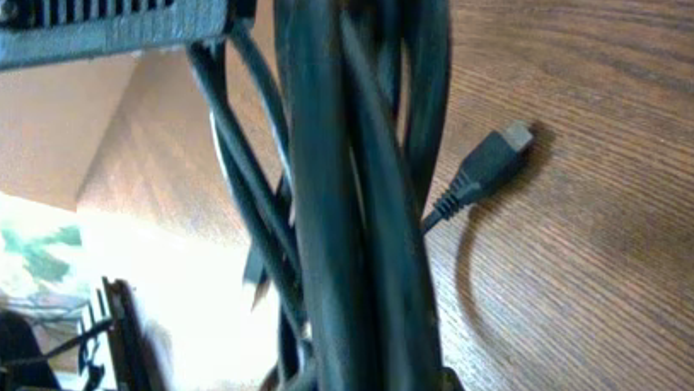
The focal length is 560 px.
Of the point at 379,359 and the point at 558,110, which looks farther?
the point at 558,110

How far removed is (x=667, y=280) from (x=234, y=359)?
0.28m

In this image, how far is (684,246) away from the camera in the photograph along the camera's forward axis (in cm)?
16.6

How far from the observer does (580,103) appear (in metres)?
0.21

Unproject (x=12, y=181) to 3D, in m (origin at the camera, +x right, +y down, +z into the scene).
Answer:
(-0.482, -0.019, 0.849)

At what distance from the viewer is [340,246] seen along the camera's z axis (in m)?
0.07

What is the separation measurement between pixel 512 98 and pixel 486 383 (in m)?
0.12

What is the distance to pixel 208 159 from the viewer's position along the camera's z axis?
1.677ft

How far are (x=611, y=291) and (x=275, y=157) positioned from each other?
0.898 ft

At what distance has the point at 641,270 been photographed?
0.573 feet

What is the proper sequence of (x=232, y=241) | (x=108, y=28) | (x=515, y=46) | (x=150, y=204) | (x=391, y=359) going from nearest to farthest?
(x=391, y=359) → (x=108, y=28) → (x=515, y=46) → (x=232, y=241) → (x=150, y=204)

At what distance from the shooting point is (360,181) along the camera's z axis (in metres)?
0.07

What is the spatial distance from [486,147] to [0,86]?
772 millimetres

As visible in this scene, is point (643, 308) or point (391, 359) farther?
point (643, 308)

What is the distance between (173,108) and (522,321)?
1.743 feet

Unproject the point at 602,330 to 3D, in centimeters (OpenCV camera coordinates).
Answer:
(8.7, 4.6, 17.9)

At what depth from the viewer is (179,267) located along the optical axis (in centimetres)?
48.6

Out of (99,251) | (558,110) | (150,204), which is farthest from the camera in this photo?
(99,251)

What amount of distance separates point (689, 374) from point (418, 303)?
13.5cm

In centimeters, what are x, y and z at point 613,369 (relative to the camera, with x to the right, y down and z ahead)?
(8.7, 5.7, 17.2)

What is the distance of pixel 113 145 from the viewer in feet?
2.67

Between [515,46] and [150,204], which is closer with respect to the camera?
[515,46]

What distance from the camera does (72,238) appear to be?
2.52 meters
